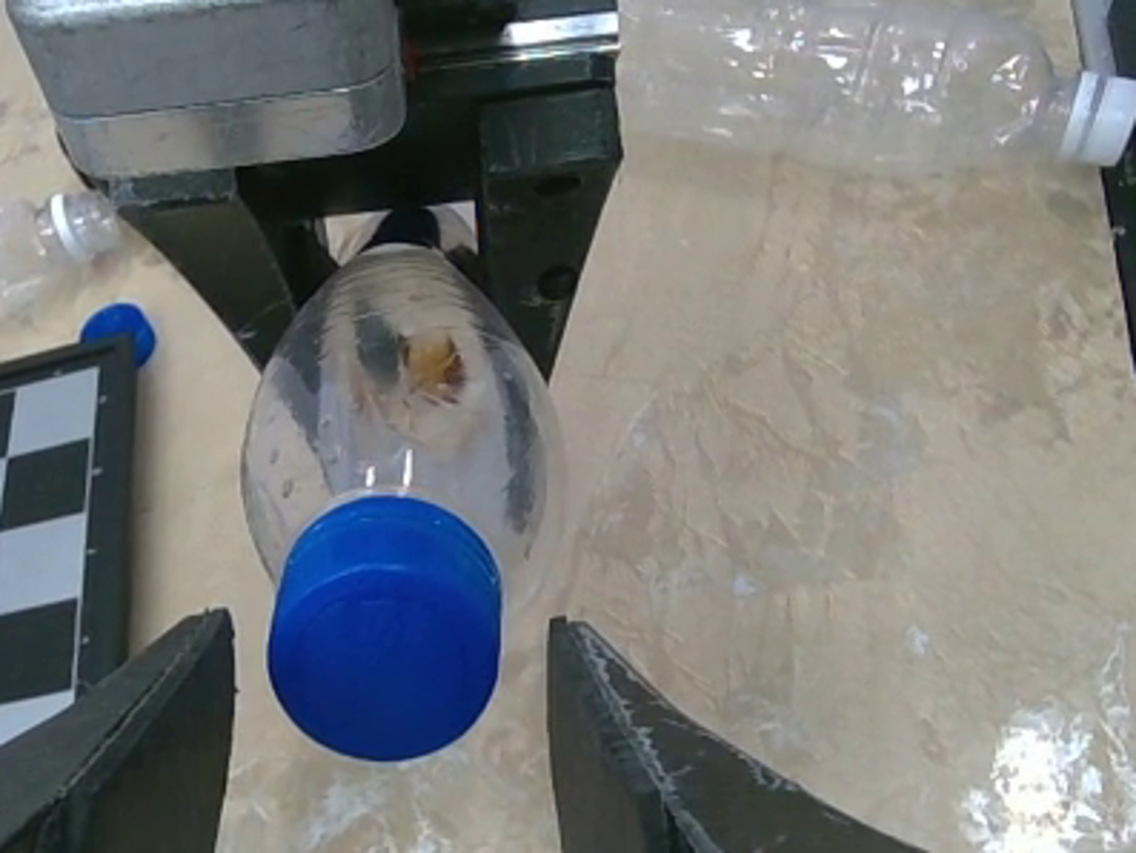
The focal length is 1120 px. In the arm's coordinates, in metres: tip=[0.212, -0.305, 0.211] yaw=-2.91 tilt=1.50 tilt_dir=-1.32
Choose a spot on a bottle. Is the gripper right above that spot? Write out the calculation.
Bottle: at (402, 473)
Spot straight below the gripper: (385, 651)
Error right in the picture ≈ 0.002 m
Error up in the picture ≈ 0.026 m
Picture right, in the arm's axes = (cos(yaw), sin(yaw)) = (cos(-2.91), sin(-2.91)) = (-0.973, -0.230)
Picture up, in the arm's axes = (-sin(yaw), cos(yaw)) = (0.230, -0.973)
Move = error right × picture right + error up × picture up = 0.002 × (-0.973, -0.230) + 0.026 × (0.230, -0.973) = (0.004, -0.026) m
New position = tip + move = (0.212, -0.305) + (0.004, -0.026) = (0.216, -0.331) m
Length of the move = √(0.004² + (-0.026)²) = 0.026 m
Lined up (within 0.02 m)? 0.026 ≥ 0.02, so no
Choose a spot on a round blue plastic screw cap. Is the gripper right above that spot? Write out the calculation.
Round blue plastic screw cap: at (121, 316)
Spot straight below the gripper: (385, 651)
Error right in the picture ≈ -0.175 m
Error up in the picture ≈ 0.269 m
Picture right, in the arm's axes = (cos(yaw), sin(yaw)) = (cos(-2.91), sin(-2.91)) = (-0.973, -0.230)
Picture up, in the arm's axes = (-sin(yaw), cos(yaw)) = (0.230, -0.973)
Move = error right × picture right + error up × picture up = -0.175 × (-0.973, -0.230) + 0.269 × (0.230, -0.973) = (0.232, -0.221) m
New position = tip + move = (0.212, -0.305) + (0.232, -0.221) = (0.444, -0.526) m
Length of the move = √(0.232² + (-0.221)²) = 0.320 m
Lined up (within 0.02 m)? 0.320 ≥ 0.02, so no
